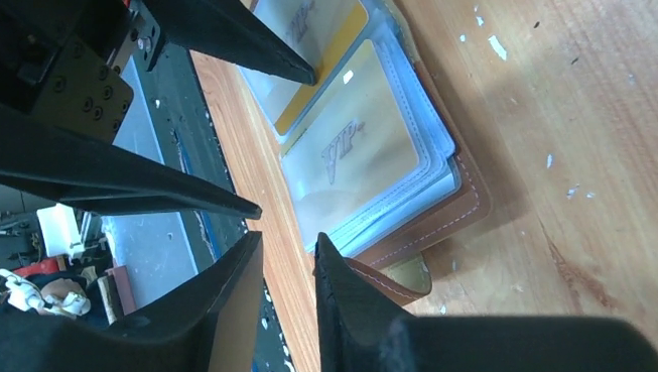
How far away from the viewer does the spot at (566, 242) sit in mm? A rough figure will do.

133 millimetres

Compare the depth of the spot at (374, 275) and the spot at (1, 109); which is closer to the camera?

The spot at (1, 109)

For this image, determine the depth of the spot at (162, 314). Use mm. A rough figure will do.

76 millimetres

I'd like the distance from the camera to the spot at (505, 162). Use mm. A rough figure will do.

143 millimetres

